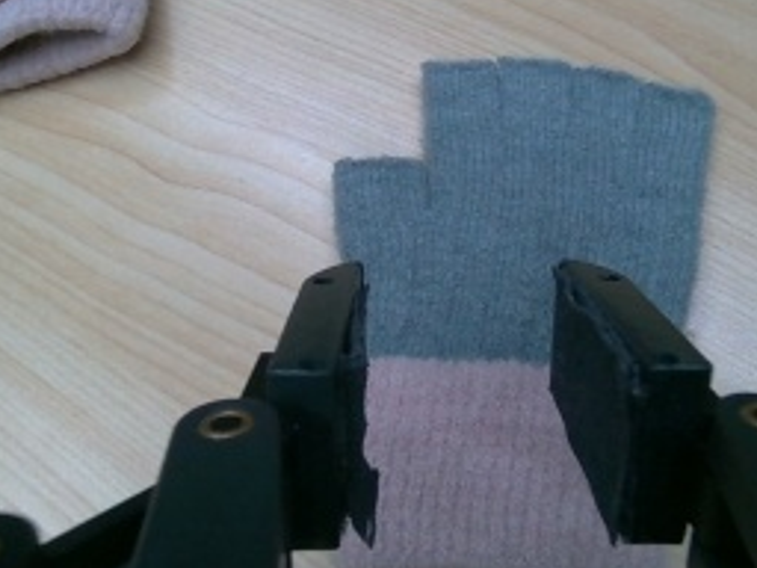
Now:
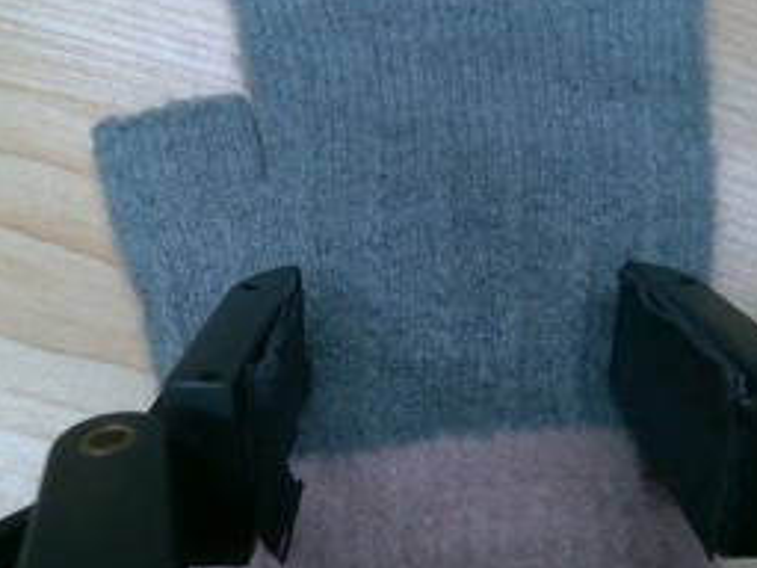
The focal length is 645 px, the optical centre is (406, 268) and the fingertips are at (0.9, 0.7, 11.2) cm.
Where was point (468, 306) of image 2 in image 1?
[540, 290]
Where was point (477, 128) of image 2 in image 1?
[559, 199]
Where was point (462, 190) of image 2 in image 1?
[545, 230]
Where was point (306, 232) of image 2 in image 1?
[450, 240]
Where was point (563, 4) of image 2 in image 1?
[621, 140]
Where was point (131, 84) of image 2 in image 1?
[354, 143]
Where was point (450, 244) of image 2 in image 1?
[534, 256]
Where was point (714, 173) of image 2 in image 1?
[699, 249]
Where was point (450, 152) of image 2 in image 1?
[541, 209]
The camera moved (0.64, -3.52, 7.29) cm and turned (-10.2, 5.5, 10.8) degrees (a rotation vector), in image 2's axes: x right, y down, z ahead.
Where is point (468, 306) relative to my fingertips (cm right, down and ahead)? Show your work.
Same point in image 1: (540, 290)
Lens distortion: small
With the camera's turn undone = (540, 290) rotated by (10.2, -5.5, -10.8) degrees = (469, 156)
Shift in y = 156 − 306 = -150 px
Pixels from centre = 156 − 268 = -112 px
Depth = (focal length × move down − pixels from centre × move ahead) ÷ shift = (645 × (-3.52) − (-112) × 7.29) ÷ (-150) = (-2270.4 − (-816.48)) ÷ (-150) = -1453.92 ÷ (-150) = 9.7 cm
Right of the camera = (x − centre x) × depth ÷ focal length = (468 − 406) × 9.7 ÷ 645 = 0.9 cm
Down from the camera = (y − centre y) × depth ÷ focal length = (306 − 268) × 9.7 ÷ 645 = 0.6 cm
From the fingertips = (right, down, depth) − fingertips = (0.9, 0.6, 9.7) − (0.9, 0.7, 11.2) = (0.0, -0.1, -1.5) cm
Between the fingers? yes
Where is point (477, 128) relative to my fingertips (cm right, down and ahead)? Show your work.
Same point in image 1: (559, 199)
Lens distortion: small
With the camera's turn undone = (559, 199) rotated by (10.2, -5.5, -10.8) degrees = (473, 59)
Shift in y = 59 − 128 = -69 px
Pixels from centre = 59 − 268 = -209 px
Depth = (focal length × move down − pixels from centre × move ahead) ÷ shift = (645 × (-3.52) − (-209) × 7.29) ÷ (-69) = (-2270.4 − (-1523.61)) ÷ (-69) = -746.79 ÷ (-69) = 10.8 cm
Right of the camera = (x − centre x) × depth ÷ focal length = (477 − 406) × 10.8 ÷ 645 = 1.2 cm
Down from the camera = (y − centre y) × depth ÷ focal length = (128 − 268) × 10.8 ÷ 645 = -2.3 cm
From the fingertips = (right, down, depth) − fingertips = (1.2, -2.3, 10.8) − (0.9, 0.7, 11.2) = (0.3, -3.0, -0.4) cm
Between the fingers? no
